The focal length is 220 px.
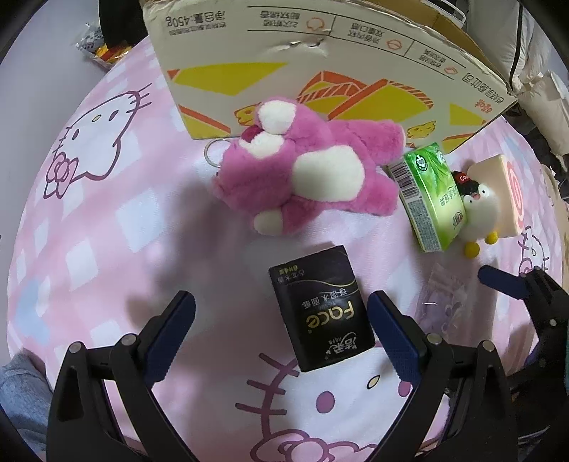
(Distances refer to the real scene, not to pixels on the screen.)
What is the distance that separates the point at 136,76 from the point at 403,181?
306 mm

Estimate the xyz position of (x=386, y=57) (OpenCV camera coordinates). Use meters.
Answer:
(0.052, -0.087, 0.074)

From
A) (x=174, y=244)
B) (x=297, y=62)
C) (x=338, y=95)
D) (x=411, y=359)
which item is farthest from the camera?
(x=174, y=244)

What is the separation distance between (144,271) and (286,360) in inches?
4.25

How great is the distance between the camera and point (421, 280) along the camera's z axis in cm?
14.0

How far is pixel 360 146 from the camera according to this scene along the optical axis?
0.11 metres

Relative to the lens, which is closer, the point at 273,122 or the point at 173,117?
the point at 273,122

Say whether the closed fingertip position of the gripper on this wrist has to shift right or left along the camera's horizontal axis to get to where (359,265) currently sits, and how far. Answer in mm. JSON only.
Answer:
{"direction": "right", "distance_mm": 51}

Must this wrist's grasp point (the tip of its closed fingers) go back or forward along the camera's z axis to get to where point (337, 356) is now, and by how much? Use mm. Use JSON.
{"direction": "back", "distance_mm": 28}

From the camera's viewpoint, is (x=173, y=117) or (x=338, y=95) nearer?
(x=338, y=95)

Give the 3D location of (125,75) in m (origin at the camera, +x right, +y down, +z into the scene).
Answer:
(-0.208, -0.208, 0.178)

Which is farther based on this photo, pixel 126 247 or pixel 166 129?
pixel 166 129

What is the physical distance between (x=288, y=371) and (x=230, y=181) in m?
0.12

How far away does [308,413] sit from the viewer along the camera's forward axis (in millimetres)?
103

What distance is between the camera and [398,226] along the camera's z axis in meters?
0.14

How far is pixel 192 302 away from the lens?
108 mm

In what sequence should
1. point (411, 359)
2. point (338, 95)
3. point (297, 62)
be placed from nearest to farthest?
1. point (411, 359)
2. point (297, 62)
3. point (338, 95)

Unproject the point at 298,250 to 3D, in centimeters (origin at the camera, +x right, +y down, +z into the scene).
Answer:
(1.1, 1.1, 13.7)

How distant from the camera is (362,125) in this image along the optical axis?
0.363 feet

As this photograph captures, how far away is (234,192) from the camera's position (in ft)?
0.36

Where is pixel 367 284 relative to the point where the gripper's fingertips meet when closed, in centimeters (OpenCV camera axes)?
(5.7, 0.0, 0.3)

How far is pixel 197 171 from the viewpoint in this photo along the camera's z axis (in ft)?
0.46

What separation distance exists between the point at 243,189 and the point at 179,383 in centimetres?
13.1

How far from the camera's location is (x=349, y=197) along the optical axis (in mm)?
121

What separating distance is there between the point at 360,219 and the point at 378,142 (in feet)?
0.18

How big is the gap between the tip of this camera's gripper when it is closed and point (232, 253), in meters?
0.04
